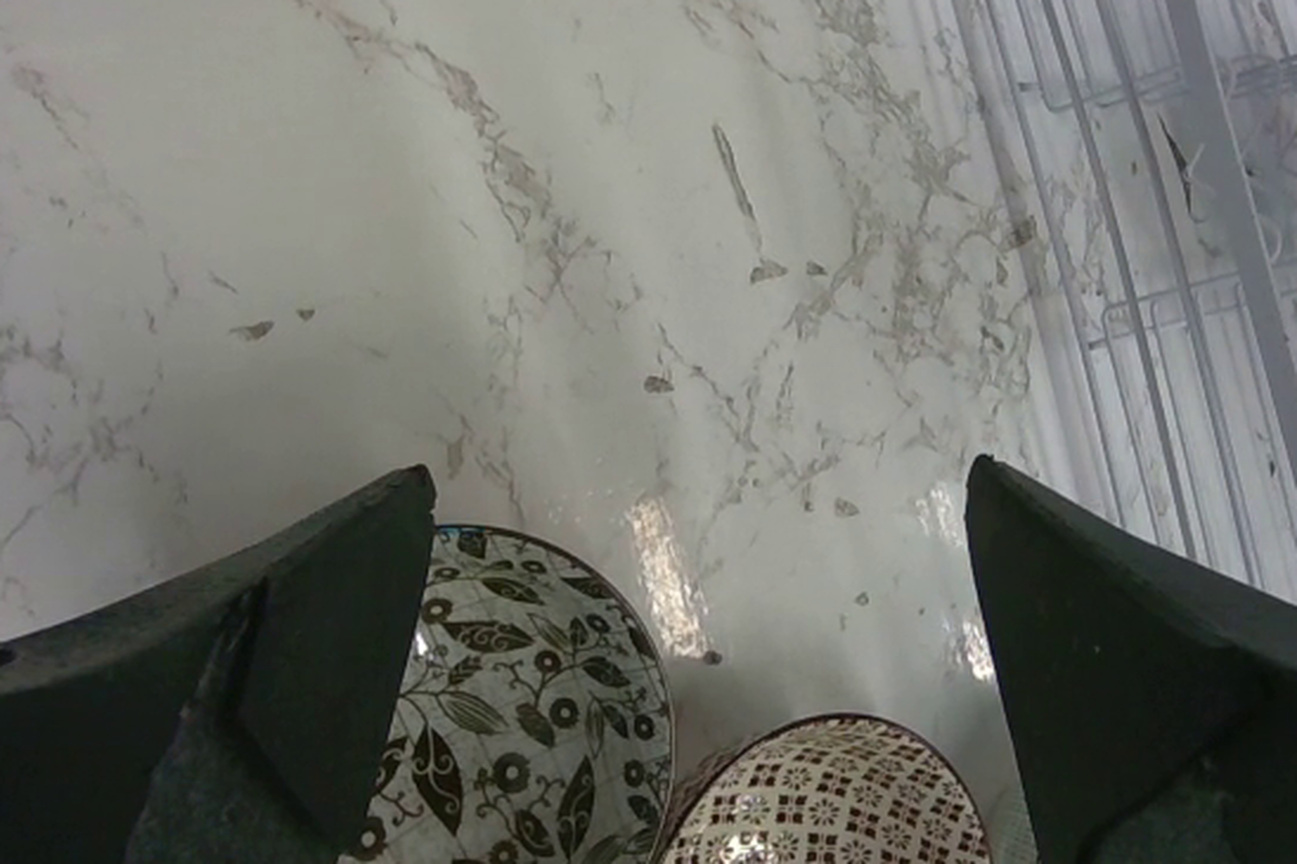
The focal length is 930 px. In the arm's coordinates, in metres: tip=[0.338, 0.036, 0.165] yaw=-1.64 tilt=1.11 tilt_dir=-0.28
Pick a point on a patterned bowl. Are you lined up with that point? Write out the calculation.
Patterned bowl: pixel (839, 827)
Going straight down, the gripper lands at: (512, 518)
Offset right in the image ≈ 0.080 m
Offset up in the image ≈ -0.085 m
Image right, in the arm's axes = (cos(yaw), sin(yaw)) = (cos(-1.64), sin(-1.64)) = (-0.069, -0.998)
Image up, in the arm's axes = (-sin(yaw), cos(yaw)) = (0.998, -0.069)
Move = offset right × image right + offset up × image up = 0.080 × (-0.069, -0.998) + (-0.085) × (0.998, -0.069) = (-0.090, -0.074) m
Target = tip + move = (0.338, 0.036) + (-0.090, -0.074) = (0.248, -0.038) m
Length of the move = √((-0.090)² + (-0.074)²) = 0.117 m
Lined up (within 0.02 m)? 0.117 ≥ 0.02, so no
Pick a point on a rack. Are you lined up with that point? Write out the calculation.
Rack: pixel (1243, 443)
Going straight down, the gripper lands at: (512, 518)
Offset right in the image ≈ 0.351 m
Offset up in the image ≈ 0.037 m
Image right, in the arm's axes = (cos(yaw), sin(yaw)) = (cos(-1.64), sin(-1.64)) = (-0.069, -0.998)
Image up, in the arm's axes = (-sin(yaw), cos(yaw)) = (0.998, -0.069)
Move = offset right × image right + offset up × image up = 0.351 × (-0.069, -0.998) + 0.037 × (0.998, -0.069) = (0.013, -0.353) m
Target = tip + move = (0.338, 0.036) + (0.013, -0.353) = (0.351, -0.317) m
Length of the move = √(0.013² + (-0.353)²) = 0.353 m
Lined up (within 0.02 m)? 0.353 ≥ 0.02, so no
